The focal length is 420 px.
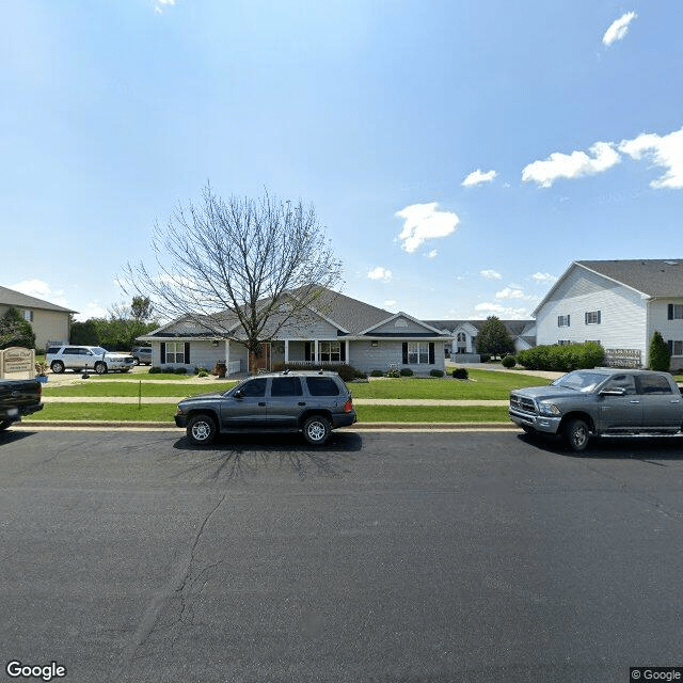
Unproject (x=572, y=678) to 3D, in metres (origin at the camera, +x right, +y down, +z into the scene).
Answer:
(1.51, 2.19, 2.72)

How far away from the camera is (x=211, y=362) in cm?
2966

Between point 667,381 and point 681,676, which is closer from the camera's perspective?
point 681,676

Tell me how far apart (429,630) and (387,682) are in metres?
0.62

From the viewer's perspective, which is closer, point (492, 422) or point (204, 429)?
point (204, 429)

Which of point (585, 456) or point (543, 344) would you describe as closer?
point (585, 456)

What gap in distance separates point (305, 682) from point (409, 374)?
25.1m

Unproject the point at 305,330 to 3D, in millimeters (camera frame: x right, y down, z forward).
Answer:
(-2406, -754, 28141)

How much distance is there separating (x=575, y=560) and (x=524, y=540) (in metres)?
0.56

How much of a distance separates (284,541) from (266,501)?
4.24ft

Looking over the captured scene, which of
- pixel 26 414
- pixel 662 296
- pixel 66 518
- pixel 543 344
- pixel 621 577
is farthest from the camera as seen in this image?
pixel 543 344

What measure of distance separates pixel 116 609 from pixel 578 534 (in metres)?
4.85

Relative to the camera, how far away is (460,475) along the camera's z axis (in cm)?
717

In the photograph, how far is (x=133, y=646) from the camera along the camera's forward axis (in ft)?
9.88

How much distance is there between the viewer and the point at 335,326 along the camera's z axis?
91.0 ft

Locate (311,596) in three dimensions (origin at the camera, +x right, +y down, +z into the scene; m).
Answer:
(-0.26, 2.20, 3.62)

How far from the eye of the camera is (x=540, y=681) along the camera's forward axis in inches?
106

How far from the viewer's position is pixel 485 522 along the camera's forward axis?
17.1 feet

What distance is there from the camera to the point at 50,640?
304cm

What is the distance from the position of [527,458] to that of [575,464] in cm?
84

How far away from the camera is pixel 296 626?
3219 millimetres

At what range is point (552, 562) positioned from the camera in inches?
165

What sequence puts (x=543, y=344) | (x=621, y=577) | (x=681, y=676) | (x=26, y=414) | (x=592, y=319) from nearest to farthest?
(x=681, y=676) → (x=621, y=577) → (x=26, y=414) → (x=592, y=319) → (x=543, y=344)
